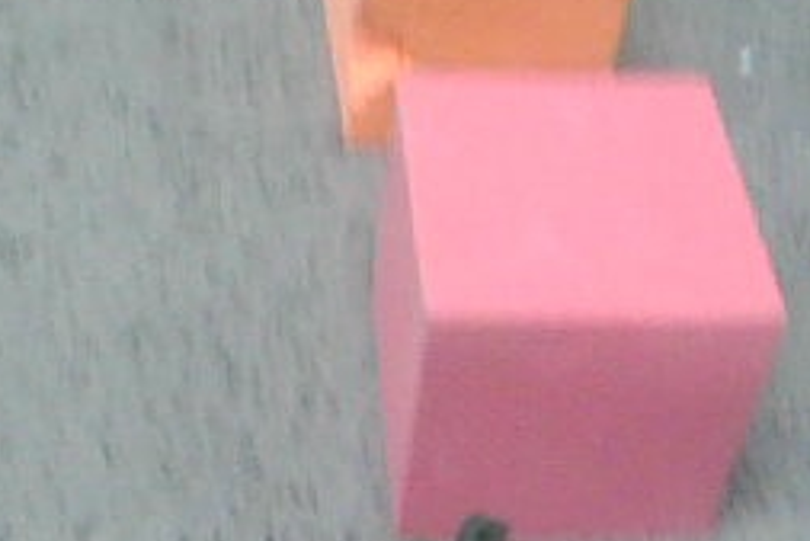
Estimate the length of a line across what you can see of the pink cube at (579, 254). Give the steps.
Actual span ≈ 8.4 cm
Edges: (576, 536), (582, 75)
Span in pixels = √((582 − 576)² + (536 − 75)²) = 461 px
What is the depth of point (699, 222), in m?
0.263
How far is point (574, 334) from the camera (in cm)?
24.8
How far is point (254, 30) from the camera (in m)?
0.387
